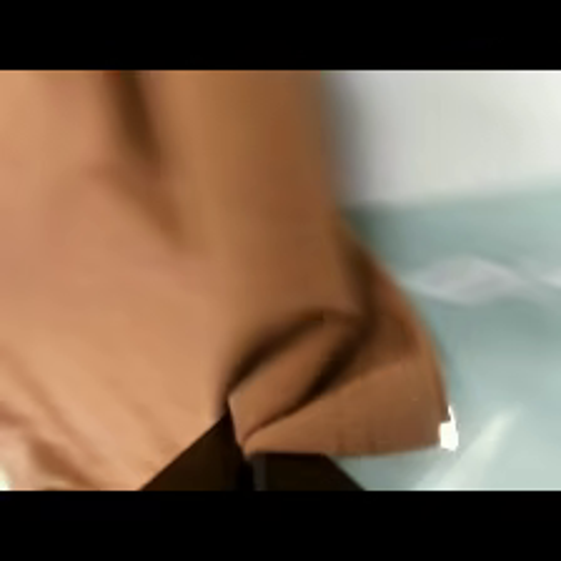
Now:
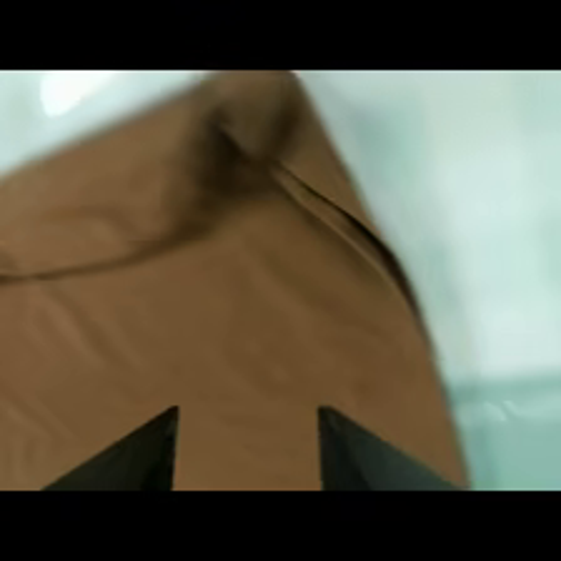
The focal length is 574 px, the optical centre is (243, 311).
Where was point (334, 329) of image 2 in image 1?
out of view
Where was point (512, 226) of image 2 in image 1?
out of view
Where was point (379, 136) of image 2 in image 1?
out of view
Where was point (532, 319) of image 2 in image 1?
out of view
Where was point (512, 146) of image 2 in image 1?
out of view
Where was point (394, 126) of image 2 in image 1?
out of view
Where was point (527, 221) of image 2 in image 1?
out of view
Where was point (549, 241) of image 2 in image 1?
out of view
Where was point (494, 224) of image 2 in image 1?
out of view
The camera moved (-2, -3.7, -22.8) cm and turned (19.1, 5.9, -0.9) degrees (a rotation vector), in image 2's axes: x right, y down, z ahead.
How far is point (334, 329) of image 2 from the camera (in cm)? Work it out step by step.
Match in image 1: out of view, so can't triangulate
Depth by eye ≈ 32.9 cm
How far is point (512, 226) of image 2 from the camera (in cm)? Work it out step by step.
Match in image 1: out of view, so can't triangulate
Depth by eye ≈ 27.9 cm
